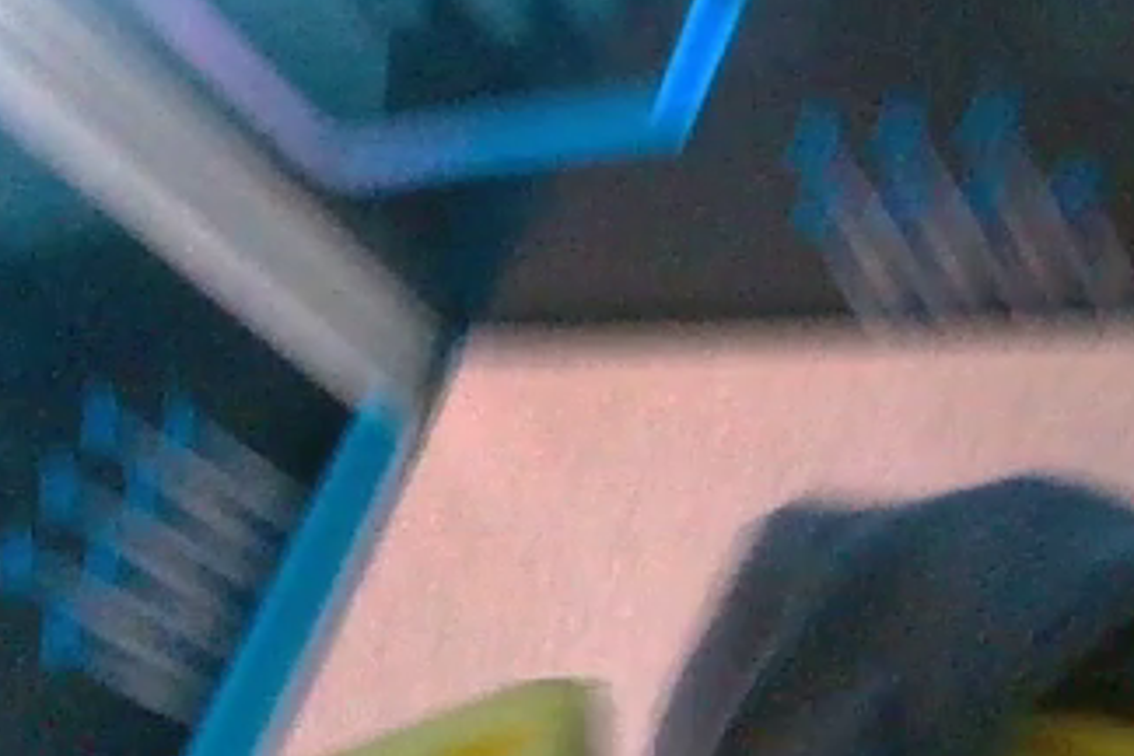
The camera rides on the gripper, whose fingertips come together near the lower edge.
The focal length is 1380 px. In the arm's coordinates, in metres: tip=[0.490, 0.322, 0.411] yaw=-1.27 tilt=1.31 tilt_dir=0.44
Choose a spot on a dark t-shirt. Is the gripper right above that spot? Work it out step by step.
Dark t-shirt: at (1020, 610)
Spot straight below the gripper: (764, 746)
Gap right in the picture ≈ 0.022 m
Gap up in the picture ≈ 0.000 m
Picture right, in the arm's axes = (cos(yaw), sin(yaw)) = (cos(-1.27), sin(-1.27)) = (0.296, -0.955)
Picture up, in the arm's axes = (-sin(yaw), cos(yaw)) = (0.955, 0.296)
Move = gap right × picture right + gap up × picture up = 0.022 × (0.296, -0.955) + 0.000 × (0.955, 0.296) = (0.007, -0.021) m
Goal = tip + move = (0.490, 0.322) + (0.007, -0.021) = (0.497, 0.301) m
Distance to move = √(0.007² + (-0.021)²) = 0.022 m
Lined up (within 0.02 m)? 0.022 ≥ 0.02, so no
